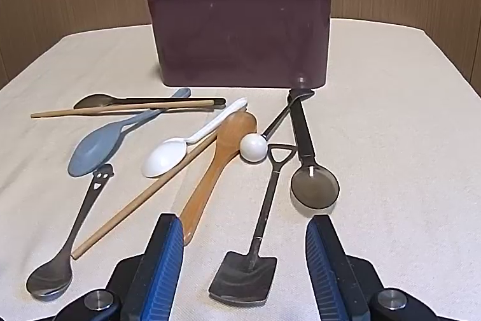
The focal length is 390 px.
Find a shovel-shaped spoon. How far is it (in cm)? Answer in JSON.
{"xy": [243, 279], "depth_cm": 20.9}
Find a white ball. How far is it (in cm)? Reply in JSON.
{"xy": [254, 144], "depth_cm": 30.2}
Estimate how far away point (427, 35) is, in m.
0.54
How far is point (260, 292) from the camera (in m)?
0.20
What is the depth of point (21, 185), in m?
0.29
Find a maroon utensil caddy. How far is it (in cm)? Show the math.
Location: (254, 29)
Endpoints: (153, 30), (328, 30)
Size in the image = 328 - 153 = 175 px
Real size: about 17.8 cm
Depth = focal length * real size / size in the image = 390 * 17.8 / 175 = 39.7 cm
